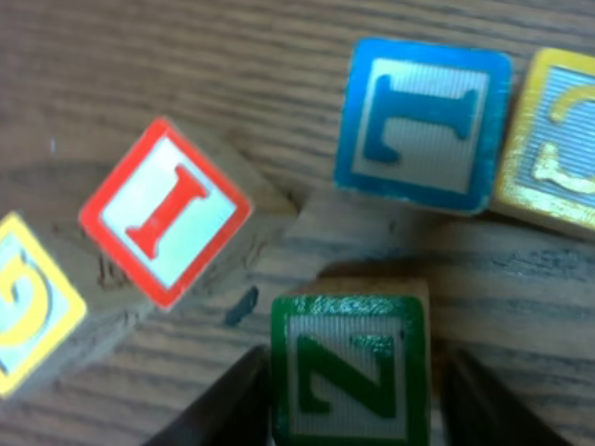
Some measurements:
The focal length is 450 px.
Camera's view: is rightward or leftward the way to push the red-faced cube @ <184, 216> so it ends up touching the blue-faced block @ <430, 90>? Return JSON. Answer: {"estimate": "rightward"}
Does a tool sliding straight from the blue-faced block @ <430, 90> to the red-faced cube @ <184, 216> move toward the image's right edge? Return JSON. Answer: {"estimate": "no"}
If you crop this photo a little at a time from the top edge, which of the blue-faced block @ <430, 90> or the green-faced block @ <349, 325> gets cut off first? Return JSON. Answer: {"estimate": "the blue-faced block"}
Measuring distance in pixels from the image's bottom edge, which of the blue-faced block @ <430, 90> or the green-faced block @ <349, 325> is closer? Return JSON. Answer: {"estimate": "the green-faced block"}
